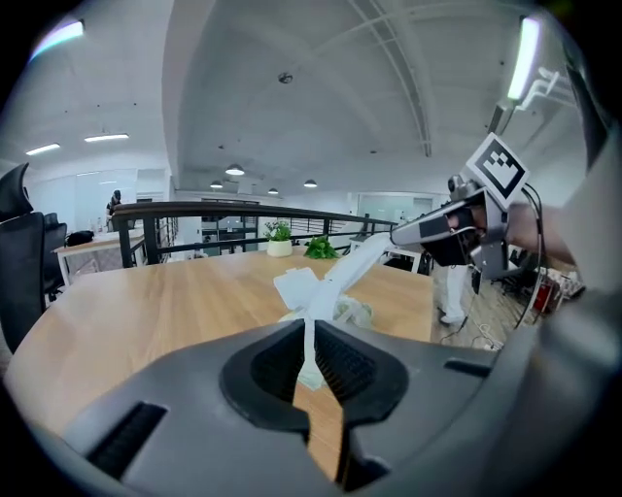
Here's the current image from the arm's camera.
Between the wet wipe at (367, 254) and the spot at pixel (427, 160), what's closest to the camera?

the wet wipe at (367, 254)

Farther one, the spot at pixel (346, 204) or the spot at pixel (331, 142)?

the spot at pixel (346, 204)

What's the camera depth reading for the spot at pixel (330, 119)?

2.91 metres

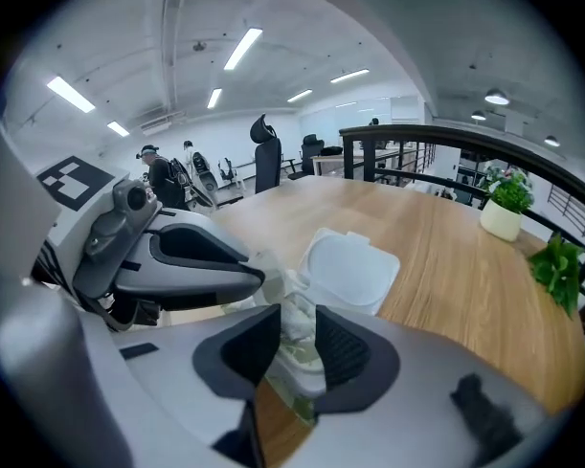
Between the crumpled white wipe at (296, 324) and the spot at pixel (236, 172), what's closest to the camera?

the crumpled white wipe at (296, 324)

Farther one, the lid at (348, 269) or the spot at pixel (211, 300)?

the lid at (348, 269)

What's the camera depth reading for the spot at pixel (211, 225)?

0.12 metres

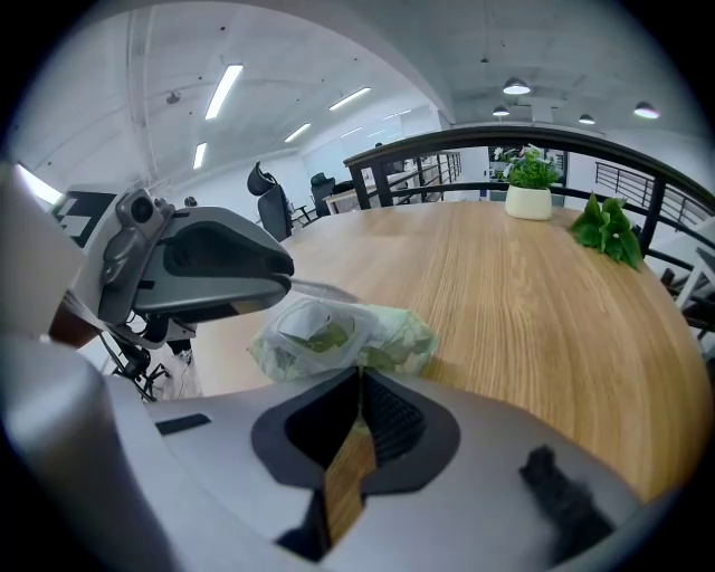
Between the spot at pixel (287, 171) and the pack at (341, 335), what's closest to the camera?

the pack at (341, 335)

Farther one, the spot at pixel (417, 151) or the spot at pixel (457, 333)?

the spot at pixel (417, 151)

What's the camera depth reading for the spot at pixel (230, 169)?

3.85 metres

